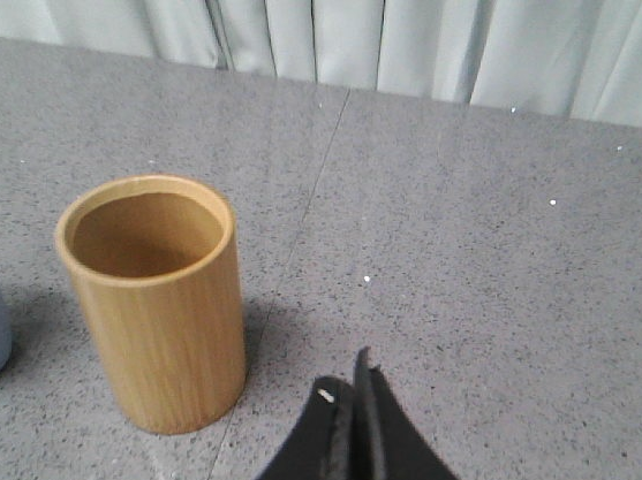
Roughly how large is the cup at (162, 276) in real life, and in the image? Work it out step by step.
Real size ~ 14.9 cm
Edge pixels: (124, 178), (218, 418)
Size in pixels = sqrt((218 - 124)**2 + (418 - 178)**2) = 258 px
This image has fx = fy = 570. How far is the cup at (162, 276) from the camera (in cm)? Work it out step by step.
Depth = focal length * real size / size in pixels = 570 * 14.9 / 258 = 32.9 cm
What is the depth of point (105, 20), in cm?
66.6
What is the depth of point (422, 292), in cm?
43.5
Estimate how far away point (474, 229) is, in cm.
49.4
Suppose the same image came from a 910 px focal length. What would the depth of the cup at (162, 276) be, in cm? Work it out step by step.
Depth = focal length * real size / size in pixels = 910 * 14.9 / 258 = 52.6 cm
